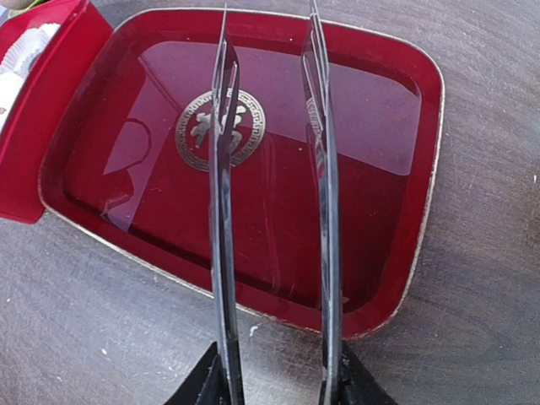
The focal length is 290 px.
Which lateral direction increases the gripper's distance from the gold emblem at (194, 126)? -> right
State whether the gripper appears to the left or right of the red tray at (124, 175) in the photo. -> right
